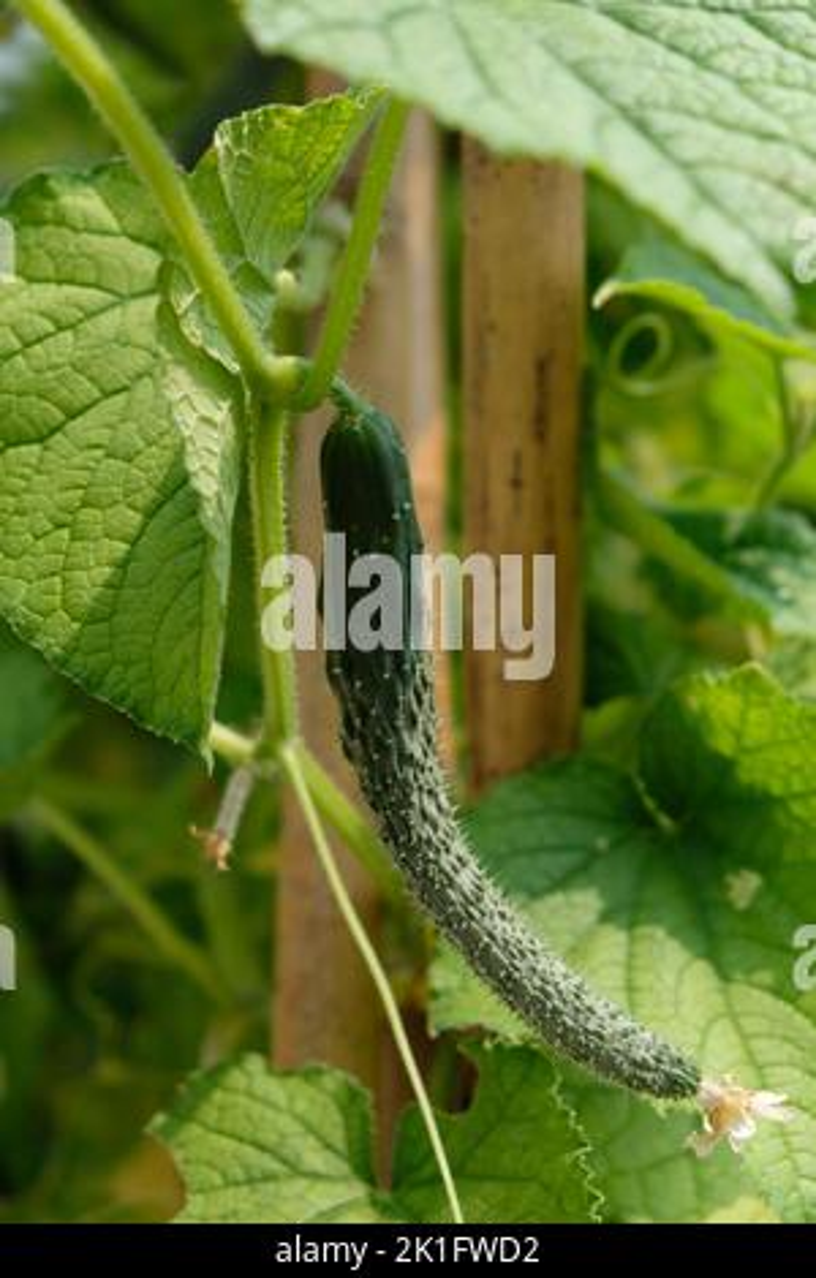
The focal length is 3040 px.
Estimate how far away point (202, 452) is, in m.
0.70
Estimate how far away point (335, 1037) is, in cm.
88.8
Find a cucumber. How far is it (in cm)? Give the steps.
Position in the image: (425, 789)
Edges: (338, 398), (616, 1083)
Size in pixels = sqrt((616 - 338)^2 + (1083 - 398)^2) = 739 px
Actual size ≈ 17.9 cm
Distance from the camera = focal length * actual size / size in pixels = 3040 * 17.9 / 739 = 73.6 cm
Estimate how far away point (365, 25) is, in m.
0.59
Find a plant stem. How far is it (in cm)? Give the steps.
Position in the image: (374, 969)
Edges: (286, 746), (461, 1219)
Size in pixels = sqrt((461 - 286)^2 + (1219 - 746)^2) = 504 px
Actual size ≈ 13.1 cm
Distance from the camera = focal length * actual size / size in pixels = 3040 * 13.1 / 504 = 79.0 cm
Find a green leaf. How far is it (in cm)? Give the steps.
Position in the image: (333, 1151)
Edges: (153, 1129), (583, 1151)
Size in pixels = sqrt((583 - 153)^2 + (1151 - 1129)^2) = 431 px
Actual size ≈ 11.7 cm
Distance from the camera = focal length * actual size / size in pixels = 3040 * 11.7 / 431 = 82.5 cm
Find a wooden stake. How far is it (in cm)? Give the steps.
Position in the image: (523, 436)
Edges: (523, 164), (523, 762)
Size in pixels = 762 - 164 = 598 px
Actual size ≈ 17.2 cm
Distance from the camera = focal length * actual size / size in pixels = 3040 * 17.2 / 598 = 87.4 cm
